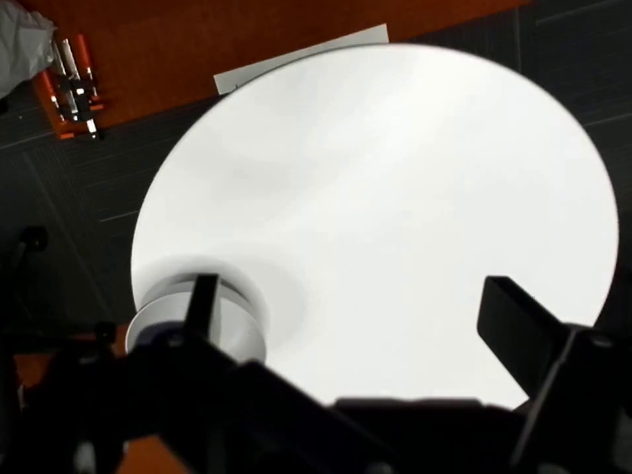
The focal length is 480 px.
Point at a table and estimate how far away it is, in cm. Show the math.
Location: (393, 184)
Edge pixels: (140, 209), (618, 239)
Size in the image = √((618 − 140)² + (239 − 209)²) = 479 px
Actual size ≈ 56.5 cm
Distance = focal length × actual size / size in the image = 480 × 56.5 / 479 = 56.6 cm
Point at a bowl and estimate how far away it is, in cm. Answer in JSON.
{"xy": [242, 332], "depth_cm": 60.6}
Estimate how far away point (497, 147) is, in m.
0.529
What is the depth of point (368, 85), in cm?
49.6
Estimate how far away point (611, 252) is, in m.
0.584
